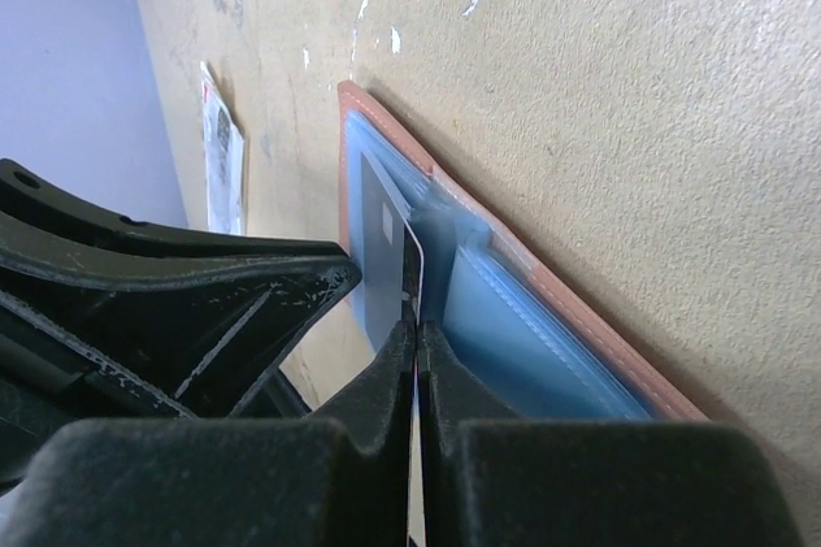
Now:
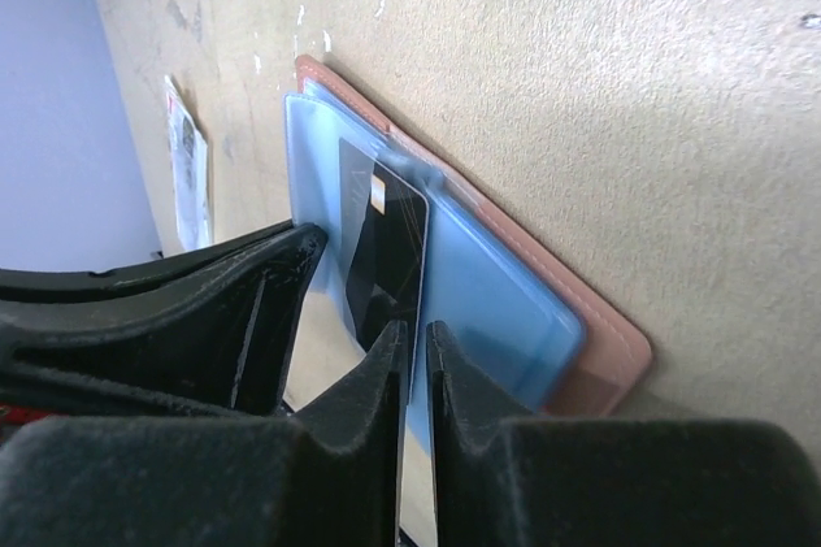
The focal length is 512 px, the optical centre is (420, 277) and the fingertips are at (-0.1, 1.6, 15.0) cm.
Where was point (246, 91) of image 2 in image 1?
[290, 87]
